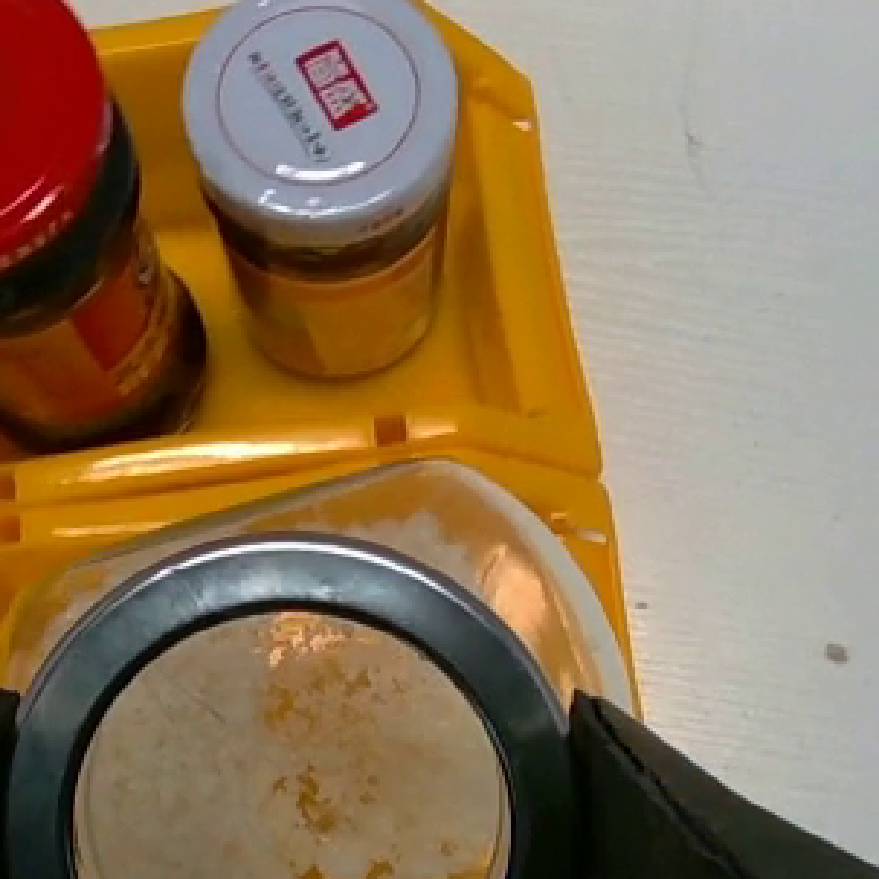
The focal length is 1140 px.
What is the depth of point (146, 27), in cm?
27.6
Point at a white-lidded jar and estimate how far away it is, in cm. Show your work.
Pixel: (323, 88)
Edges: (201, 176), (451, 176)
Size in the image = 451 - 201 = 250 px
Real size: about 5.5 cm
Depth = focal length * real size / size in the image = 1140 * 5.5 / 250 = 25.1 cm
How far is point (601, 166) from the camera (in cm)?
34.8
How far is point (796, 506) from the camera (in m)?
0.327
